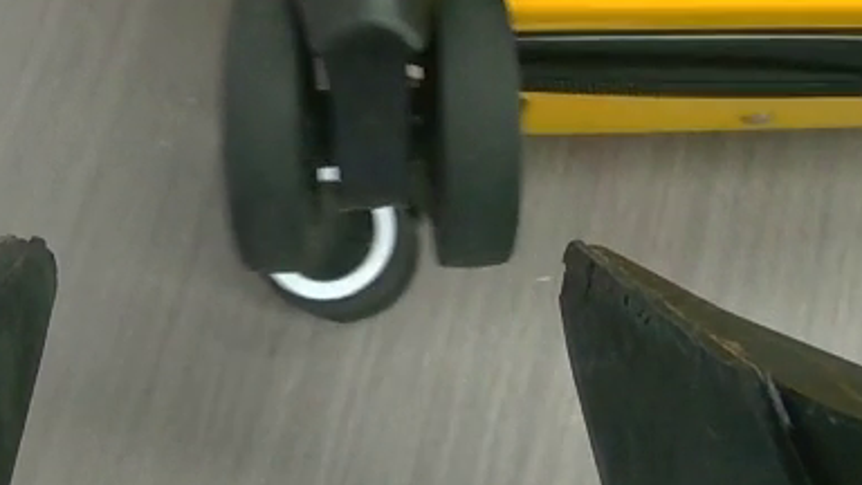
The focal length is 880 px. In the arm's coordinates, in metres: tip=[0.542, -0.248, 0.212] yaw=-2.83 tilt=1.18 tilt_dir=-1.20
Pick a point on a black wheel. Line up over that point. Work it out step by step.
Black wheel: at (367, 158)
Where the gripper would land: (304, 259)
Offset right in the picture ≈ 0.012 m
Offset up in the picture ≈ 0.016 m
Picture right, in the arm's axes = (cos(yaw), sin(yaw)) = (cos(-2.83), sin(-2.83)) = (-0.952, -0.307)
Picture up, in the arm's axes = (-sin(yaw), cos(yaw)) = (0.307, -0.952)
Move = offset right × picture right + offset up × picture up = 0.012 × (-0.952, -0.307) + 0.016 × (0.307, -0.952) = (-0.007, -0.019) m
Target = tip + move = (0.542, -0.248) + (-0.007, -0.019) = (0.535, -0.267) m
Length of the move = √((-0.007)² + (-0.019)²) = 0.02025 m
Lined up before moving (within 0.02 m)? 0.02025 ≥ 0.02, so no
